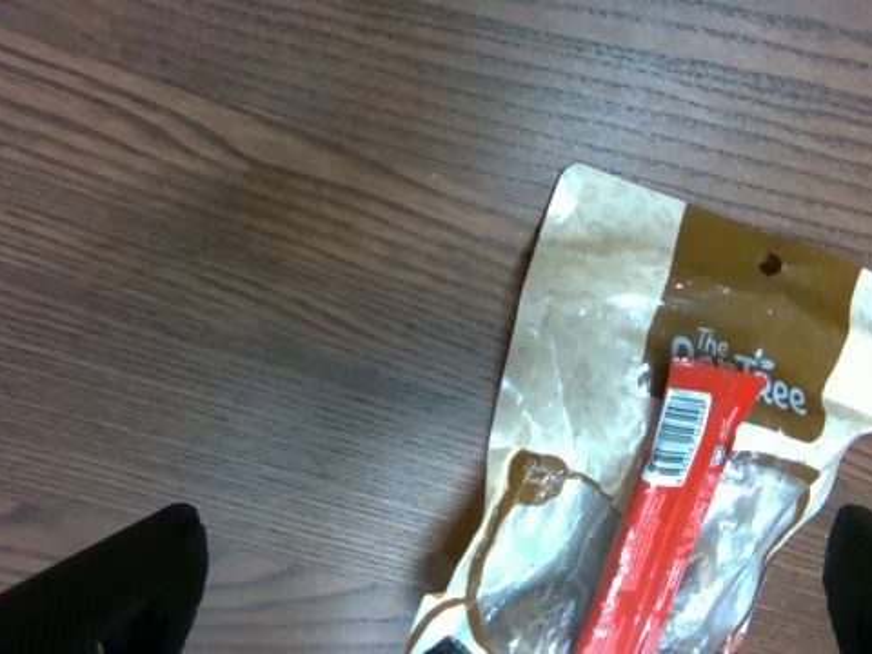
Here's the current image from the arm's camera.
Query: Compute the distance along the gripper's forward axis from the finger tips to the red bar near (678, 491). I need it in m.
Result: 0.083 m
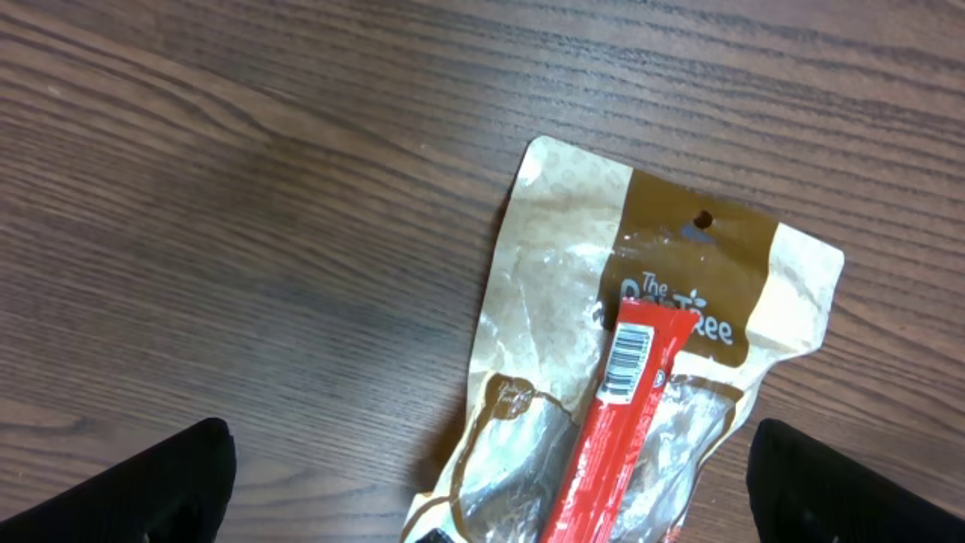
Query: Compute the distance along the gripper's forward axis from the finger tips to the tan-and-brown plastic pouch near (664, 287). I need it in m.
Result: 0.104 m
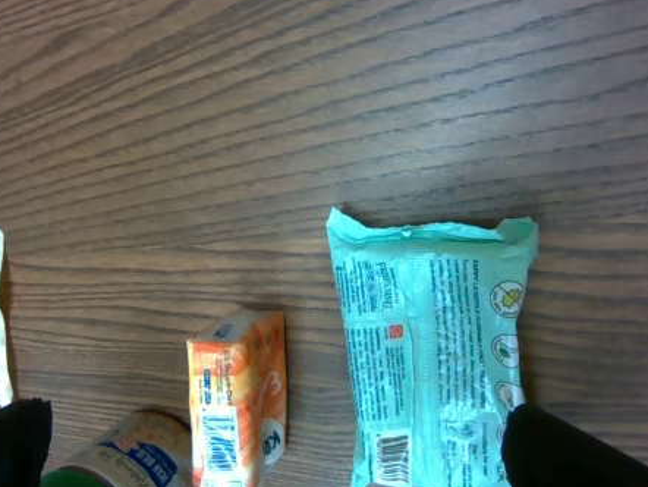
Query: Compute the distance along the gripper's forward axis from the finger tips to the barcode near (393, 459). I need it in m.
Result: 0.073 m
